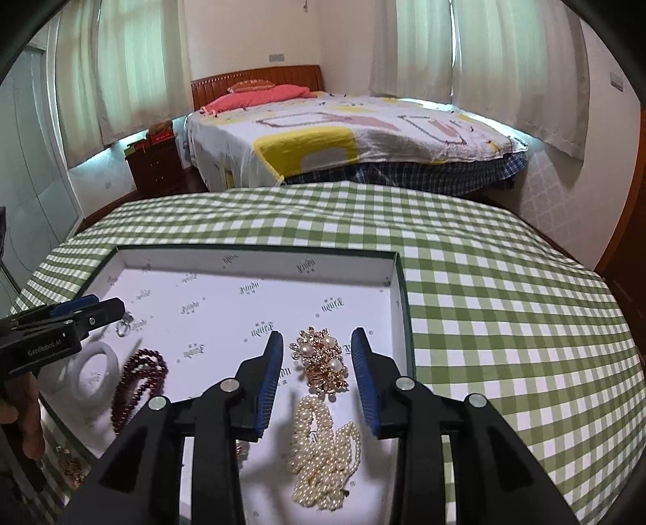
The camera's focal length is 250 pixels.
The point at (343, 361) and the point at (518, 288): which is further from the camera?
the point at (518, 288)
The point at (267, 487) and the point at (199, 372): which is further from the camera?
the point at (199, 372)
The point at (387, 476) and the point at (194, 209): which is further from the camera?
the point at (194, 209)
What distance separates the point at (155, 250) from the camera? Roughly is fine.
23 centimeters
